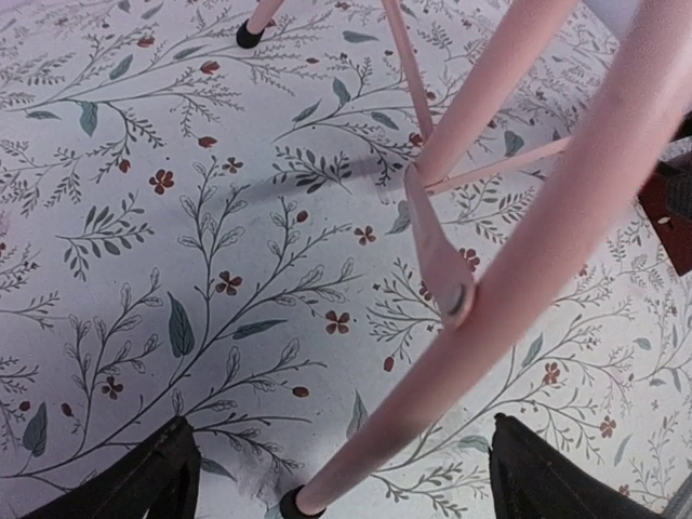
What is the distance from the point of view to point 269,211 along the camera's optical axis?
0.694 feet

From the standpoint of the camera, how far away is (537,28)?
9.5 cm

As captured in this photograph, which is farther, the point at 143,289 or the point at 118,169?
the point at 118,169

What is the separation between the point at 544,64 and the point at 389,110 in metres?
0.236

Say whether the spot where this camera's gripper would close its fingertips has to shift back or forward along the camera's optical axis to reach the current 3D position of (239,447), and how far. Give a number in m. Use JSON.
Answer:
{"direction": "forward", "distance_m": 0.070}

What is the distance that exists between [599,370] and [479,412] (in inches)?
4.34

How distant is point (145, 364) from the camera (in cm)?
16.8

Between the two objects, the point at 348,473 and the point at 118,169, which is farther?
the point at 118,169

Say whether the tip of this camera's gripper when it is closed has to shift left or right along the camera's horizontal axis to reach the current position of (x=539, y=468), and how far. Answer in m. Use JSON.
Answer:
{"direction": "right", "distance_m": 0.044}

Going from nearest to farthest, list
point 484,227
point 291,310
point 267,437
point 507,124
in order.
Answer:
point 267,437, point 291,310, point 484,227, point 507,124

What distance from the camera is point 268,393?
0.579 ft

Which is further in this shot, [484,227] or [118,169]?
[484,227]

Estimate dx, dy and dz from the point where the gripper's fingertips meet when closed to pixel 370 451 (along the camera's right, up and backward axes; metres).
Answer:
(0.007, -0.002, 0.003)

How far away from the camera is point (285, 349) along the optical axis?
186 millimetres

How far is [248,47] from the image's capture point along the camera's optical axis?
0.841ft

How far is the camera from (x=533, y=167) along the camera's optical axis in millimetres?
268

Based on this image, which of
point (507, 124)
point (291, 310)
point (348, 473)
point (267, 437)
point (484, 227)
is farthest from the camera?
point (507, 124)

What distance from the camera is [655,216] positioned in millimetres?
277

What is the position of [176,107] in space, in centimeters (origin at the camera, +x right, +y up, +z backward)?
(-11.6, 10.3, -22.7)

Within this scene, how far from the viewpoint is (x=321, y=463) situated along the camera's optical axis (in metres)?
0.168

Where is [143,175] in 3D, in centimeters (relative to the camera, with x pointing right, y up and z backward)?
(-12.5, 4.9, -20.5)

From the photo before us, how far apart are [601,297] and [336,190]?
21.8 centimetres

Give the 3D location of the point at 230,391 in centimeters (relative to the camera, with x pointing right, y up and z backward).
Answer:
(-5.7, -7.0, -17.3)

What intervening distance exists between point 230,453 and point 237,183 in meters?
0.153

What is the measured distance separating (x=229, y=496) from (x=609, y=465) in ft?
0.842

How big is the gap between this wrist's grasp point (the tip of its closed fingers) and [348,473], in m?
0.017

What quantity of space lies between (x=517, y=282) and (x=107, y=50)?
34.2cm
